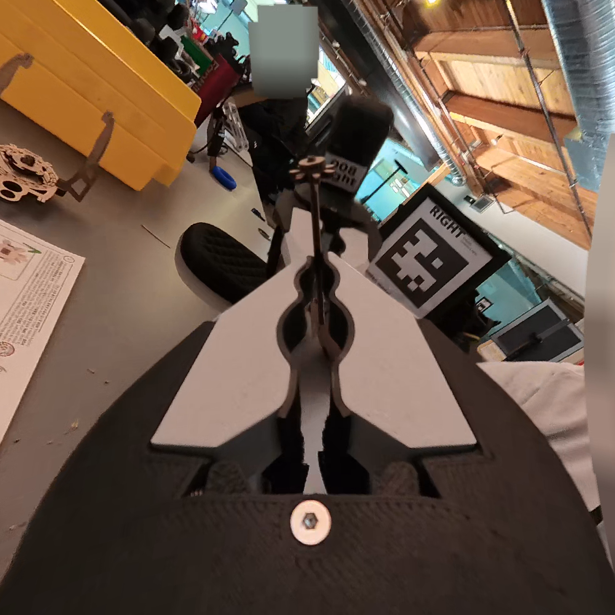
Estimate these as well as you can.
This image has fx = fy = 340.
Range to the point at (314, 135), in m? 1.484
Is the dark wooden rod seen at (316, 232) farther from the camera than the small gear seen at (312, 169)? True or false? true
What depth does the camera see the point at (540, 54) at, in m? 3.068
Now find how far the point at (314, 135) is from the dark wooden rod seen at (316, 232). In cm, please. 154.0
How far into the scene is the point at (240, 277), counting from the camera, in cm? 38.7
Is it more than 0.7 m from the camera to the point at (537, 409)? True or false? false
